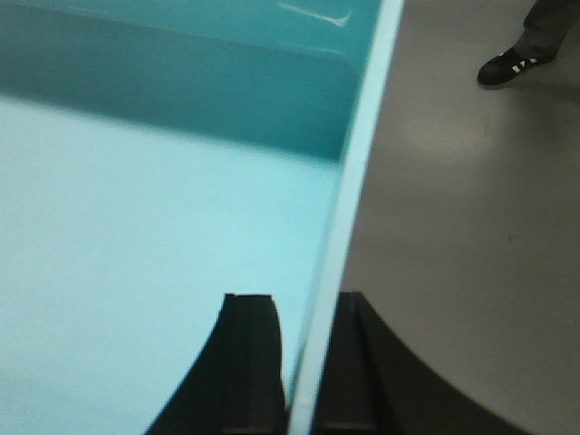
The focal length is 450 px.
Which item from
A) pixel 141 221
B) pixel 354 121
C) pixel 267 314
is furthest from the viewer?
pixel 141 221

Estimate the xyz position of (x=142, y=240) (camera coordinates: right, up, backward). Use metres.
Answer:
(-0.065, -0.017, -0.198)

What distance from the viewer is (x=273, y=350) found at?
0.091m

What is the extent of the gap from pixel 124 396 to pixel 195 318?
0.157 ft

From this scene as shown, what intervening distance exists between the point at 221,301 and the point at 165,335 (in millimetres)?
29

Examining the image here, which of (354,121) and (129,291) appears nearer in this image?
(354,121)

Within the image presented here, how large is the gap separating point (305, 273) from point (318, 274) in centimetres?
10.0

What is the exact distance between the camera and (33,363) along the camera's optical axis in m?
0.202

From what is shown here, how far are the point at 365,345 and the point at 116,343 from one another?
14.9 centimetres

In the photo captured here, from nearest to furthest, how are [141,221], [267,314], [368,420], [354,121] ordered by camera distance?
[368,420] → [267,314] → [354,121] → [141,221]

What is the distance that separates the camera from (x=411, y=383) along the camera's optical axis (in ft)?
0.249

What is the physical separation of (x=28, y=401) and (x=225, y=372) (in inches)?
6.49

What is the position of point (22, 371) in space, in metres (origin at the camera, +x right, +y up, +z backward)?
(-0.119, -0.075, -0.201)

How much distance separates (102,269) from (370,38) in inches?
6.26

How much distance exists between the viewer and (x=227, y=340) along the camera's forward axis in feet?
0.300

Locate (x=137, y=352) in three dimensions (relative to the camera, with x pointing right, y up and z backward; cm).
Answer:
(-6.8, -6.7, -20.2)

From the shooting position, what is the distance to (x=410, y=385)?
7.5 centimetres

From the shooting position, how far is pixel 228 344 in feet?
0.296

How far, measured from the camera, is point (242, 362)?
86mm

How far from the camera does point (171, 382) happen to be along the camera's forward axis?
21.0 centimetres

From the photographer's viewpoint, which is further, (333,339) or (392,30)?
(392,30)

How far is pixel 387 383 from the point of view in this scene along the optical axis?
0.248ft
